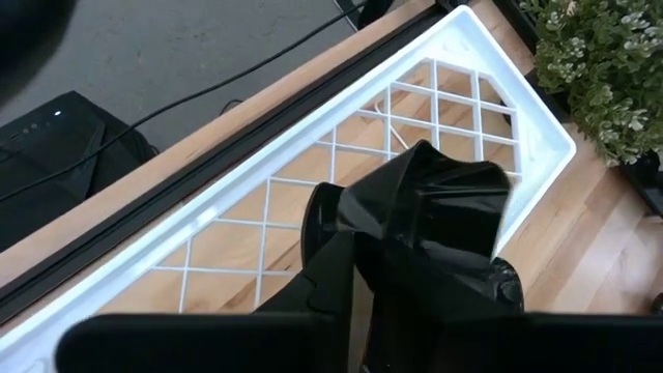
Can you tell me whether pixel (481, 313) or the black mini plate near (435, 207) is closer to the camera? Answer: pixel (481, 313)
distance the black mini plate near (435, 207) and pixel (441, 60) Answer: roughly 16.0 centimeters
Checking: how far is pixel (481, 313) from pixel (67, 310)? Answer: roughly 16.5 centimeters
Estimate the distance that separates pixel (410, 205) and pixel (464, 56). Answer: roughly 17.7 centimeters
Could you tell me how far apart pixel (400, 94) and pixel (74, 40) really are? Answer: roughly 114.9 centimeters
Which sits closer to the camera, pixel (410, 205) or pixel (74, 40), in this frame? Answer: pixel (410, 205)
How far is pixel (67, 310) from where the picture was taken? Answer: roughly 14.2 centimeters
